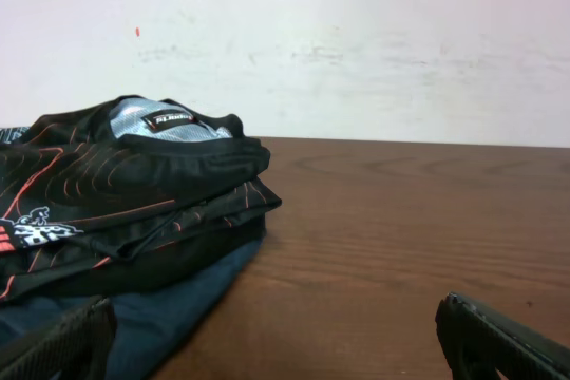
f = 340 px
Query: Someone directly behind the camera, looking where it looks, wants to face the navy garment seen at 159,316. Should they turn left or right?
Result: left
Query: Say the navy garment seen at 159,316 is blown leftward. Does it drift toward the edge or the middle of the image?
Result: the edge
